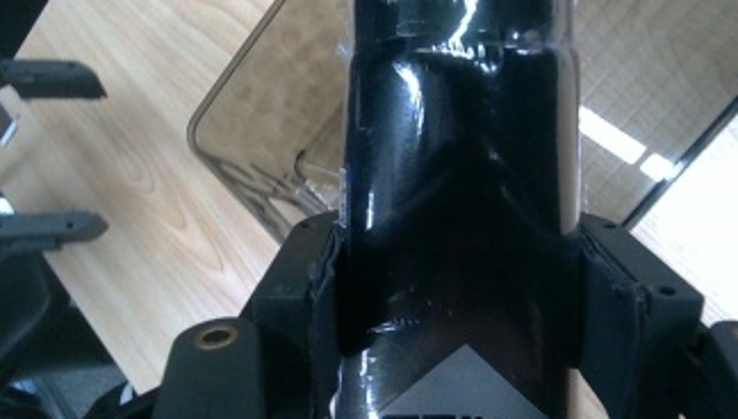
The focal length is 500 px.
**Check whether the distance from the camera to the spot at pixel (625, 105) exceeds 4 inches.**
Yes

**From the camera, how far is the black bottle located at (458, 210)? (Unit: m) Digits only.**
0.078

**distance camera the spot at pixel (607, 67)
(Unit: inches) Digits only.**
8.4

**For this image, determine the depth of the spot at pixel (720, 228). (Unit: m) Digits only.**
0.189

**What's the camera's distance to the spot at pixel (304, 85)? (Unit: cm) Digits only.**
24.3

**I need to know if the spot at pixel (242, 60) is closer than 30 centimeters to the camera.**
Yes

